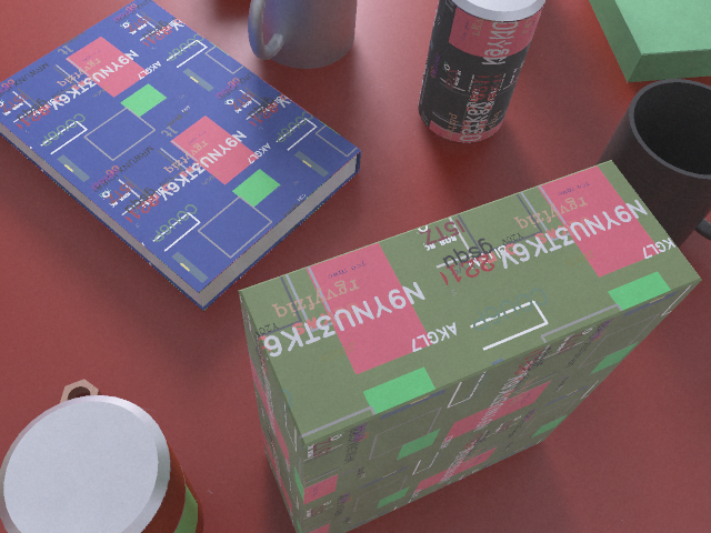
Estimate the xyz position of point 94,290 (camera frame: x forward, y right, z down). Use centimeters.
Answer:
(45.9, -16.5, 1.5)

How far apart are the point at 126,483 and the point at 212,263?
0.602 ft

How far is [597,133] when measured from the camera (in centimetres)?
55.2

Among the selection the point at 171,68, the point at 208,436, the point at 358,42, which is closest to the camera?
the point at 208,436

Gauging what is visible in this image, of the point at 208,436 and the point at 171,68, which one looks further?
the point at 171,68

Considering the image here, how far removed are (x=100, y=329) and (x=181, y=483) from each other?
16.1cm

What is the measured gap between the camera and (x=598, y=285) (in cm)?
25.1

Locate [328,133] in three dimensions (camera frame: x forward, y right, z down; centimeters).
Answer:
(50.2, -1.9, -9.2)

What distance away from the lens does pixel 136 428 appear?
0.294 metres

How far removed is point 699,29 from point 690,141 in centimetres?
13.8

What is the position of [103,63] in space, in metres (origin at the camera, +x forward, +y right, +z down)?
(0.522, -0.181, -0.146)

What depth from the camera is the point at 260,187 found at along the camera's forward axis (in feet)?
1.562

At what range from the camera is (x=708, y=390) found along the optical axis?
1.479 feet

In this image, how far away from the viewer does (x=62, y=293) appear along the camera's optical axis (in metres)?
0.457

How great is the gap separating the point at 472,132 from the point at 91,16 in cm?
31.8

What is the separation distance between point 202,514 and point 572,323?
24.0 centimetres

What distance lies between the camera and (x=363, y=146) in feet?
1.743

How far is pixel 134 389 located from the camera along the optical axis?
0.429 m

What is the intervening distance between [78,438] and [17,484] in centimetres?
2.7

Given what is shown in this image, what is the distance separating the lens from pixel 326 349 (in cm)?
23.3

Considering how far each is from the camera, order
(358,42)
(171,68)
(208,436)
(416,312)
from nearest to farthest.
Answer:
(416,312) → (208,436) → (171,68) → (358,42)

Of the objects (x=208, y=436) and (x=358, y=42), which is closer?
(x=208, y=436)
